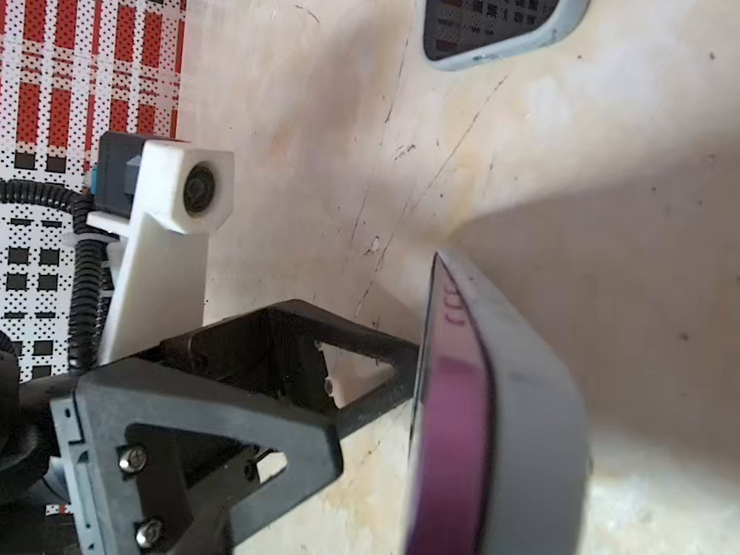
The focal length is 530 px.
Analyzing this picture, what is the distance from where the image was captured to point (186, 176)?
18.9cm

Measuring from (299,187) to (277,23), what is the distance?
0.130 m

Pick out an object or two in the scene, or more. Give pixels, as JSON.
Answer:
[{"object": "pale grey phone case", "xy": [536, 506]}]

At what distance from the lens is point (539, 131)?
17.2 centimetres

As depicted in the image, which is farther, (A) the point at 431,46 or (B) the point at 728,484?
(A) the point at 431,46

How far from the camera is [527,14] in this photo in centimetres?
16.3

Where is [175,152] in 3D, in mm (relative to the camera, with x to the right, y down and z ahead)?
(-70, -42, 185)

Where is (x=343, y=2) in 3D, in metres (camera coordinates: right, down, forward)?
(-0.015, -0.144, 0.285)

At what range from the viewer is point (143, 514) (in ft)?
0.533

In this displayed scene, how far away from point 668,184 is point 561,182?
0.109ft

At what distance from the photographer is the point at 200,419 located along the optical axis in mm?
155

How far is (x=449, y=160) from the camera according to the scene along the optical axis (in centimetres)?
20.9

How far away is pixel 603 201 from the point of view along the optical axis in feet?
0.497

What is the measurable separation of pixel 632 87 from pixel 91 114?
69.0 cm

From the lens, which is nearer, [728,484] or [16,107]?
[728,484]

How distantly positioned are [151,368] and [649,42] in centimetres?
16.8

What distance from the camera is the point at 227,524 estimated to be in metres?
0.088

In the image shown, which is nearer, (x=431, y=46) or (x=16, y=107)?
(x=431, y=46)
